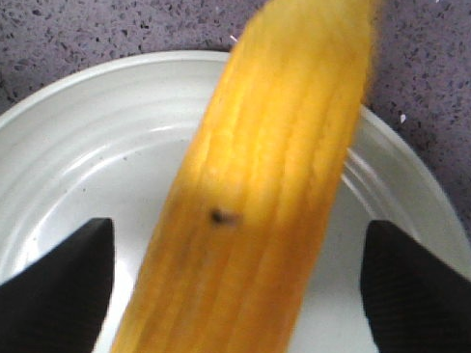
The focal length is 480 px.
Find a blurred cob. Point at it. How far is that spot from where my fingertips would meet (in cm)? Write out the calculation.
Where the fingertips would meet: pixel (244, 254), depth ~ 12.0 cm
Blurred cob: pixel (272, 189), depth ~ 13.8 cm
Ahead = object depth - fingertip depth = 13.8 - 12.0 = 1.8 cm
Right of the fingertips ~ 0.8 cm
Down from the fingertips ~ -1.4 cm
Distance = sqrt(ahead**2 + right**2 + down**2) = sqrt(1.8**2 + 0.8**2 + (-1.4)**2) = 2.4 cm
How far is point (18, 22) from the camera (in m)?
0.19
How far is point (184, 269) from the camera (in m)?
0.14
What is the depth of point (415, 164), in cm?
17.0
